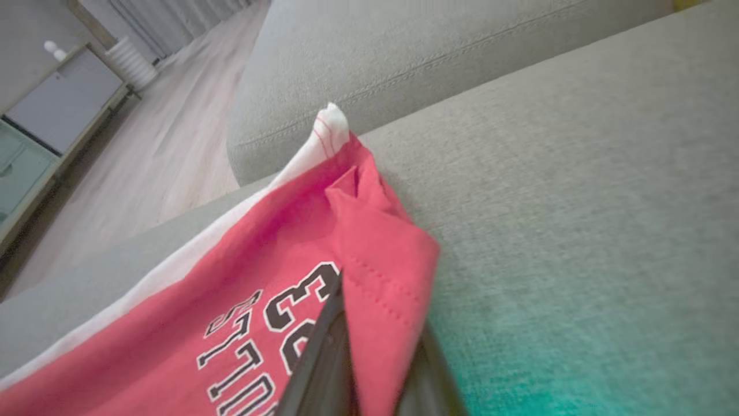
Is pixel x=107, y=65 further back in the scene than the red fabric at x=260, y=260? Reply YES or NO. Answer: YES
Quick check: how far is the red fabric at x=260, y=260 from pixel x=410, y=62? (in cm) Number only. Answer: 27.0
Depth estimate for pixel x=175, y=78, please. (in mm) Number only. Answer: 2175
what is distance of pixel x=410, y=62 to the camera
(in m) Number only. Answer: 0.296
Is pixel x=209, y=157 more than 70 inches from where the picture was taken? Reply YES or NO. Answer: NO
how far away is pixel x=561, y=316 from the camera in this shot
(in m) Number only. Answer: 0.088
